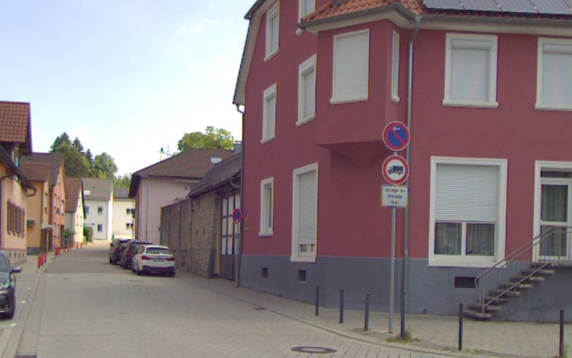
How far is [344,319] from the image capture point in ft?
52.2

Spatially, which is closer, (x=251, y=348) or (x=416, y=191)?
(x=251, y=348)

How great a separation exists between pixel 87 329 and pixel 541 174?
13.2 m

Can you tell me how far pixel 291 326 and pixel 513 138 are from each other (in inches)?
346

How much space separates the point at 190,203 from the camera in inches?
1508

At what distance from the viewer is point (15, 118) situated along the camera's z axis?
125 ft

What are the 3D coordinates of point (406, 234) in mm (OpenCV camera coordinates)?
(3210, 1461, 19026)

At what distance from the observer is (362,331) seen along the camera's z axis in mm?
14337

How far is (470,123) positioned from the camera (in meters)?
19.5

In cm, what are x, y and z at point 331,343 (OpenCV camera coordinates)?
(79, 278, 1218)

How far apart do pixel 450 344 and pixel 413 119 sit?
26.9 ft

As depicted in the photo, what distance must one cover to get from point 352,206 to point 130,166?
44102 mm

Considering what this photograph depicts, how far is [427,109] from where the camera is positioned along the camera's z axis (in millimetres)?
19399

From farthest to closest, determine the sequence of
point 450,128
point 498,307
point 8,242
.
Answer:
point 8,242 > point 450,128 > point 498,307

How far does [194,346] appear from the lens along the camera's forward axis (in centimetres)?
1117

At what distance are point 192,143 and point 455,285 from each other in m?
50.5

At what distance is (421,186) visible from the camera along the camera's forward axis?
1920cm

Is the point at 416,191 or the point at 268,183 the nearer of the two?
the point at 416,191

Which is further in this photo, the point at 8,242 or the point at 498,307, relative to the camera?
the point at 8,242

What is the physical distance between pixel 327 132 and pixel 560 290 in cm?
720

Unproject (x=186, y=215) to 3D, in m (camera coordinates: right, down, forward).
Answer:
(-5.61, 1.94, 38.87)

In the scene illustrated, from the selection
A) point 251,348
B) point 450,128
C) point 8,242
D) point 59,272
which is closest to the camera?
point 251,348

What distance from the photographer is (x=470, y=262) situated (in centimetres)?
1914
